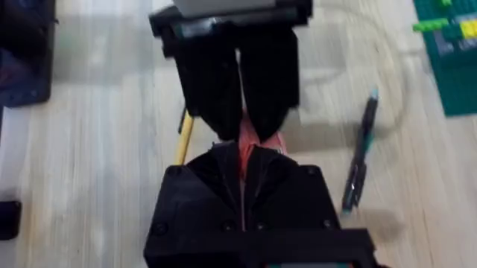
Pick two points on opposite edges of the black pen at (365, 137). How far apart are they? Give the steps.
True size: about 14.6 cm
Edges: (348, 213), (376, 90)
Size in the image = sqrt((376 - 348)^2 + (213 - 90)^2) = 126 px
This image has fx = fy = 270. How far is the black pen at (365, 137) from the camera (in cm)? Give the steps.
Distance = focal length * true size / size in the image = 270 * 14.6 / 126 = 31.3 cm
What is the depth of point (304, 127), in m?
0.323
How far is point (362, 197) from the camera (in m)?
0.298
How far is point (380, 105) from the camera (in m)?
0.317
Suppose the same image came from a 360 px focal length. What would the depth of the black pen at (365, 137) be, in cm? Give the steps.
Distance = focal length * true size / size in the image = 360 * 14.6 / 126 = 41.7 cm
